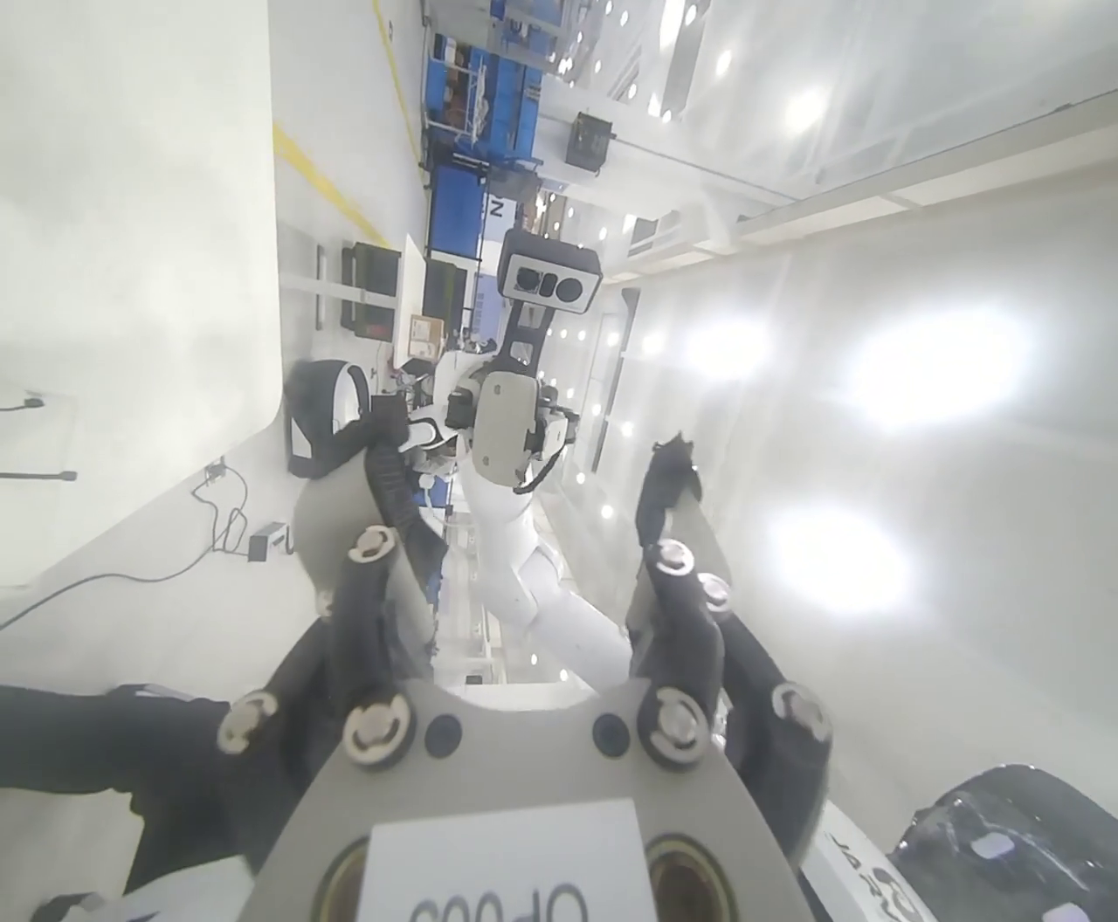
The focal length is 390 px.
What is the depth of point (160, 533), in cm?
126.3
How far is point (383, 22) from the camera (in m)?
2.907
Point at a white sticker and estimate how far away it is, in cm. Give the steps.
Location: (572, 863)
Edge pixels: (367, 860), (645, 860)
Size in the image = 645 - 367 = 278 px
Actual size ≈ 3.4 cm
Distance from the camera = focal length × actual size / size in the image = 390 × 3.4 / 278 = 4.8 cm
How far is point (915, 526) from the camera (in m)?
3.512
